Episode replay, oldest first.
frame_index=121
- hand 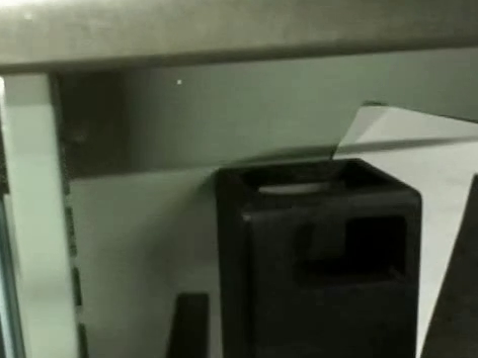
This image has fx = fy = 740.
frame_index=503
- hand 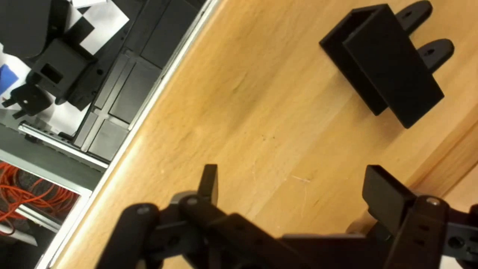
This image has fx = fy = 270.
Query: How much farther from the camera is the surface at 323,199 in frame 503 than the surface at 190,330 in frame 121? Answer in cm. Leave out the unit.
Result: 9.3
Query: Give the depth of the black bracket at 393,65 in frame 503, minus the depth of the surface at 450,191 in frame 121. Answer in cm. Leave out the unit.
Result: -6.7
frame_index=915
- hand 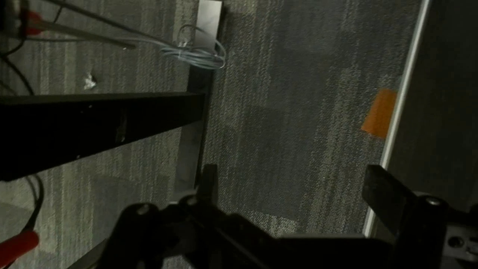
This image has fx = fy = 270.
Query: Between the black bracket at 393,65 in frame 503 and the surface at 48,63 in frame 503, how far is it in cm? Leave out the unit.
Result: 37.4
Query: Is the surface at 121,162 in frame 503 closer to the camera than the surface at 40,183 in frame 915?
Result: yes
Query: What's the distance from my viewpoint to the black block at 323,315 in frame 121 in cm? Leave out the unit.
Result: 17.9
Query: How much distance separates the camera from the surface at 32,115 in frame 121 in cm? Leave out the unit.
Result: 14.6
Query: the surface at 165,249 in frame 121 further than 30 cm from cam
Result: no
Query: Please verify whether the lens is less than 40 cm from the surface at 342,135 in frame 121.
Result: yes
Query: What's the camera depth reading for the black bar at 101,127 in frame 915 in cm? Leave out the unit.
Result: 39.8
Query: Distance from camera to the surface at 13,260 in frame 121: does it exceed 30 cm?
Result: no
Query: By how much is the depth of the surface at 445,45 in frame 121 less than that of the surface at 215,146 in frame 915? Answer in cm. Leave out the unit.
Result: 76.2
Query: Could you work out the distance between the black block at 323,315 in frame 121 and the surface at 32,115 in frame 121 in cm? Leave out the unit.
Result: 8.3
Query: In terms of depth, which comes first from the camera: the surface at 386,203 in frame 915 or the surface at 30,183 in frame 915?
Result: surface at 386,203 in frame 915
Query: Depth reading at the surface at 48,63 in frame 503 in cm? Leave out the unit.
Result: 33.7
